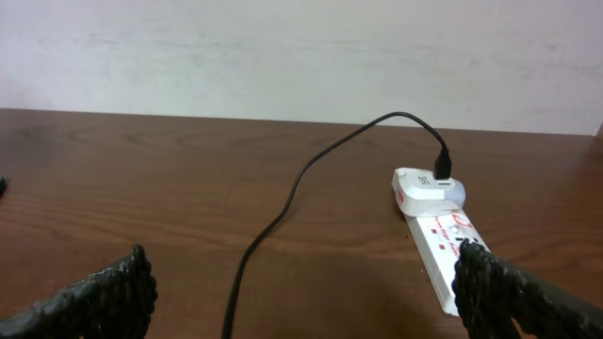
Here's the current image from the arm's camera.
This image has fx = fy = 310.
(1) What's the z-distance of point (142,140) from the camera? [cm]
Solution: Somewhere near 52.9 cm.
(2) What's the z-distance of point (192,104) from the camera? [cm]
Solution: Somewhere near 61.0 cm.
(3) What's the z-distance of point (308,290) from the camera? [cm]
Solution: Somewhere near 27.9 cm.
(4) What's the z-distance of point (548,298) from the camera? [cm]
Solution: Somewhere near 6.2 cm.
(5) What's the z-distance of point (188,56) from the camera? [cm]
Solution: Somewhere near 56.2 cm.
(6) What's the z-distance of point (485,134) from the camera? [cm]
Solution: Somewhere near 59.0 cm.
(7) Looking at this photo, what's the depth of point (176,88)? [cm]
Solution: I'd say 59.4 cm.
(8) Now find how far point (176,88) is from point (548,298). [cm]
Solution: Somewhere around 63.2 cm.
